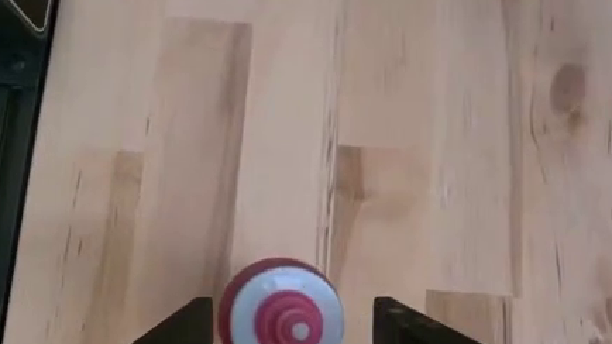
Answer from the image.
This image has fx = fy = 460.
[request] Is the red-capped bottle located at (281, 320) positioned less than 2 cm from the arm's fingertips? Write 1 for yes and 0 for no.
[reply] 1
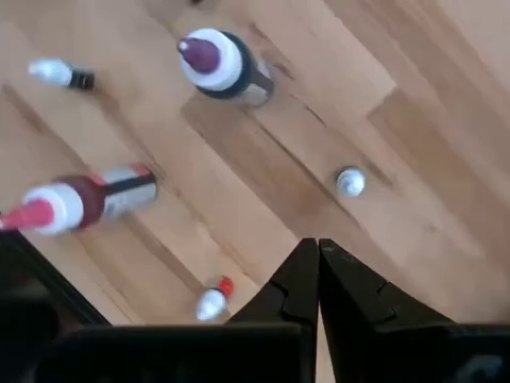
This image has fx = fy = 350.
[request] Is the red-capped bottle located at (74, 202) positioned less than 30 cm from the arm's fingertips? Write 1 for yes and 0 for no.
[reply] 1
